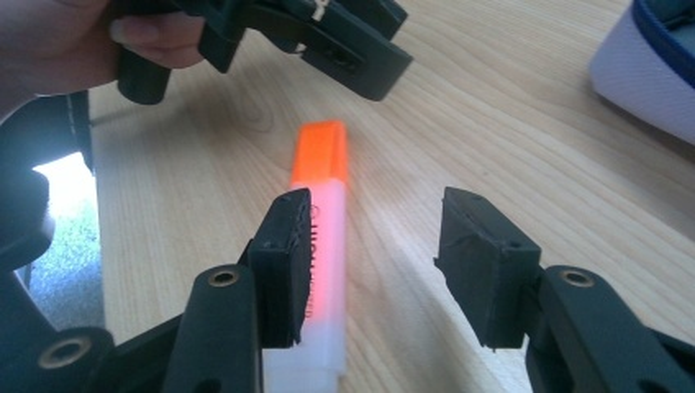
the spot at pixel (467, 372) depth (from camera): 11 centimeters
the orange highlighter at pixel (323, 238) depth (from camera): 13 centimeters
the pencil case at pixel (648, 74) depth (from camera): 13 centimeters
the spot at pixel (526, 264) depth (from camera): 7 centimeters
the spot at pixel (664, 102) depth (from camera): 13 centimeters
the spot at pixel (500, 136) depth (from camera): 17 centimeters
